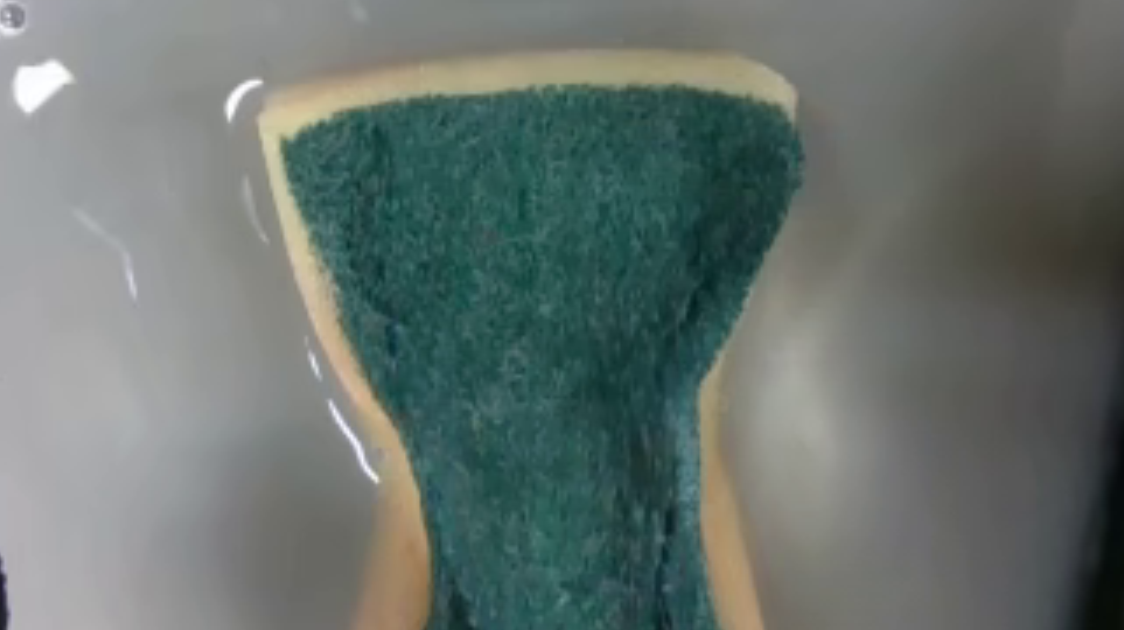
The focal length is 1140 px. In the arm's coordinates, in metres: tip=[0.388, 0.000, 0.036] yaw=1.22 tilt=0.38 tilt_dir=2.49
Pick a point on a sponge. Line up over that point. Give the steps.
Sponge: pixel (551, 365)
Going straight down, the gripper lands at: (537, 477)
Gap right in the image ≈ 0.001 m
Gap up in the image ≈ 0.011 m
Image right, in the arm's axes = (cos(yaw), sin(yaw)) = (cos(1.22), sin(1.22)) = (0.344, 0.939)
Image up, in the arm's axes = (-sin(yaw), cos(yaw)) = (-0.939, 0.344)
Move = gap right · image right + gap up · image up = 0.001 · (0.344, 0.939) + 0.011 · (-0.939, 0.344) = (-0.010, 0.005) m
Target = tip + move = (0.388, 0.000) + (-0.010, 0.005) = (0.378, 0.005) m
Length of the move = √((-0.010)² + 0.005²) = 0.011 m
Already lined up (within 0.02 m)? 0.011 < 0.02, so yes
